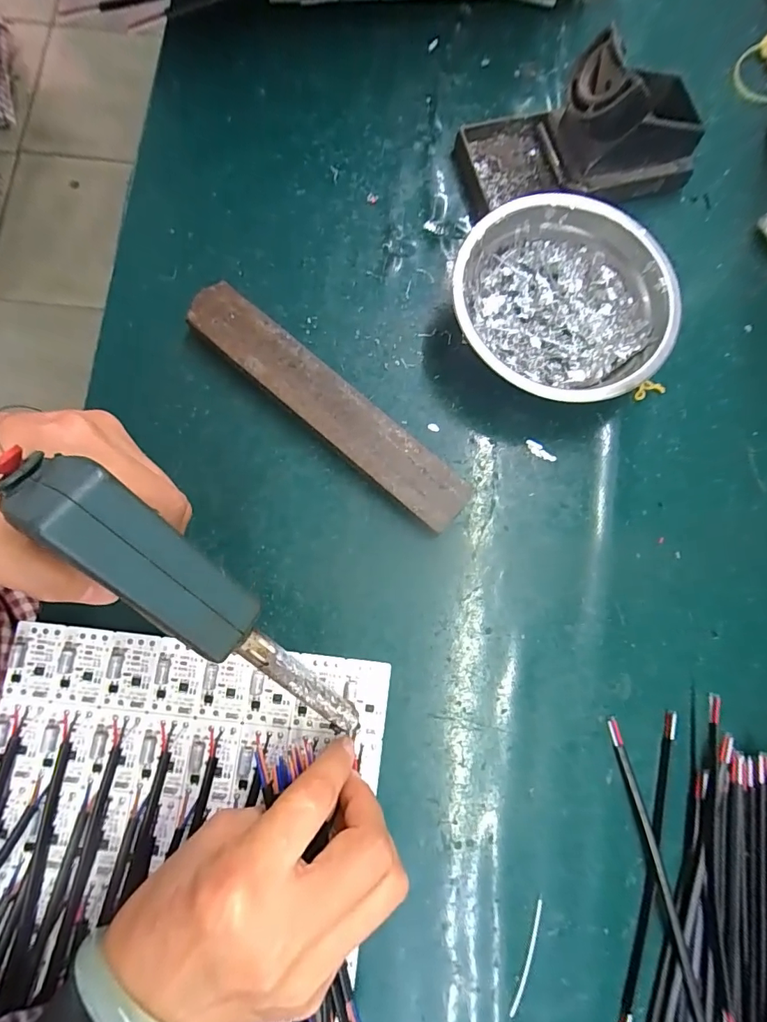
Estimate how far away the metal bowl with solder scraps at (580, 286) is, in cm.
27.7
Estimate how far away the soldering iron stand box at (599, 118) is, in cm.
29.1
